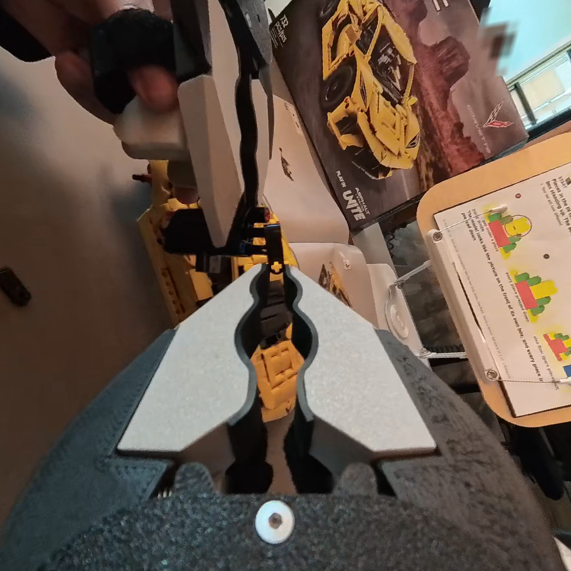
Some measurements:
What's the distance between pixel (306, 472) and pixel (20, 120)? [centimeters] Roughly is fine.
Roughly 35 cm.

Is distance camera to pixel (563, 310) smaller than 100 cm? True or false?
True.

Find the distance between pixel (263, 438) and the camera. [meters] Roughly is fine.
Roughly 0.27 m.

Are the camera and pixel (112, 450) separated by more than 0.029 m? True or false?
True.

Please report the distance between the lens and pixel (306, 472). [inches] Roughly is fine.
Roughly 11 in.

